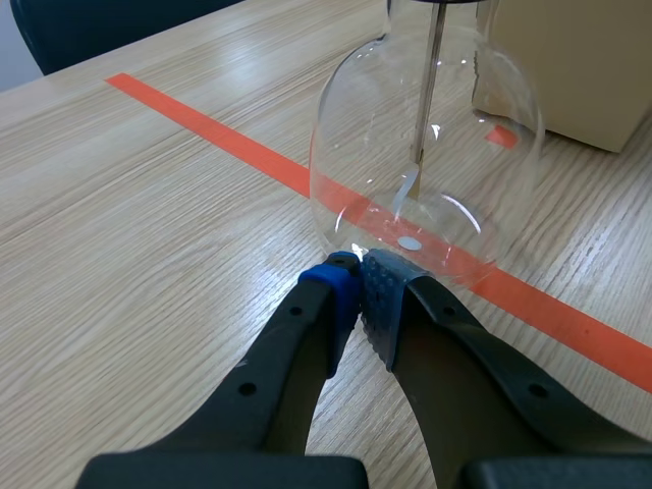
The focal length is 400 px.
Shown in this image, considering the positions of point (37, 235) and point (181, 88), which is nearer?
point (37, 235)

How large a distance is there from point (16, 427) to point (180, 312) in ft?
0.241

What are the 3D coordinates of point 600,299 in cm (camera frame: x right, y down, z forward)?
(12.0, 2.1, 17.5)

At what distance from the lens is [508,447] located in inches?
3.01

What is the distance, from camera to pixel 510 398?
7.5 cm

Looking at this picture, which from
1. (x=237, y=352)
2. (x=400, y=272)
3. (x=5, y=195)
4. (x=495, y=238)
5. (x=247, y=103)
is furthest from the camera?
(x=247, y=103)

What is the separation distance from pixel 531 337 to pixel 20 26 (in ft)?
1.727

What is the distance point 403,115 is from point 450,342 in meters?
0.083

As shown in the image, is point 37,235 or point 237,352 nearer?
point 237,352

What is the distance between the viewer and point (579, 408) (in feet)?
0.242

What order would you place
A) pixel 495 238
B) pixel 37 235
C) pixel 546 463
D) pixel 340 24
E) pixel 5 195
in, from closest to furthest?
pixel 546 463 → pixel 495 238 → pixel 37 235 → pixel 5 195 → pixel 340 24

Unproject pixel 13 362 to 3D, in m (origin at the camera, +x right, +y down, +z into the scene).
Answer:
(-0.138, 0.048, 0.173)

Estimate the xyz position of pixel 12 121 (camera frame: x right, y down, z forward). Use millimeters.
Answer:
(-256, -106, 321)

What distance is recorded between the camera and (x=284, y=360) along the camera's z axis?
87mm

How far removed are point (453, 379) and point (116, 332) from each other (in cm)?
15.2

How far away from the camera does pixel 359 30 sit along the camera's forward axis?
0.402 m

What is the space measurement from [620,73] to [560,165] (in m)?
0.054

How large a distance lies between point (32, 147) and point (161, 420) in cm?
25.4

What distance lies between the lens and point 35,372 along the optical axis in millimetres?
169

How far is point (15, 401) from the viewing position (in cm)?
16.1

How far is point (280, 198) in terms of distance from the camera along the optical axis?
0.770 feet

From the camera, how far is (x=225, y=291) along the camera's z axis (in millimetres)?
191

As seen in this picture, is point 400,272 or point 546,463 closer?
point 546,463
